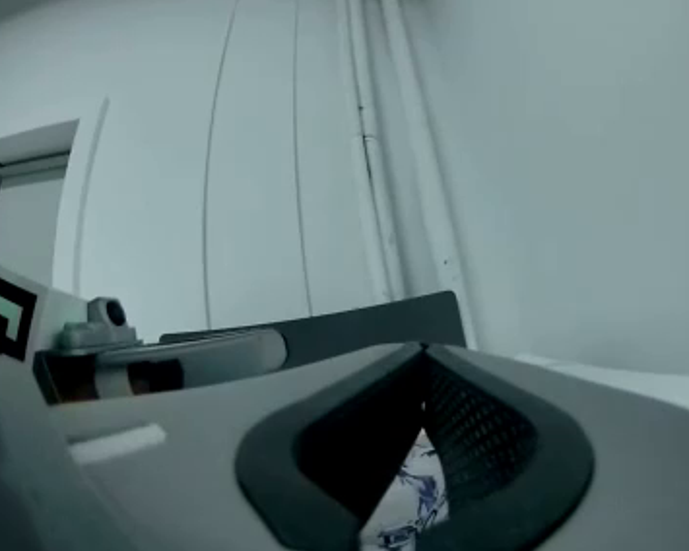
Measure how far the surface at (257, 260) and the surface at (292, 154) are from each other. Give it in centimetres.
37 centimetres.
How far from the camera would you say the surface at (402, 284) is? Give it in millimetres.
876 millimetres.
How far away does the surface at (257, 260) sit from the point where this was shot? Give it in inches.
36 inches.
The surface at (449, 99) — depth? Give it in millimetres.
1015 millimetres.
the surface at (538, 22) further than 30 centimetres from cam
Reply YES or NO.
YES.
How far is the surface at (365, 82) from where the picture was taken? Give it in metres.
0.93 metres.
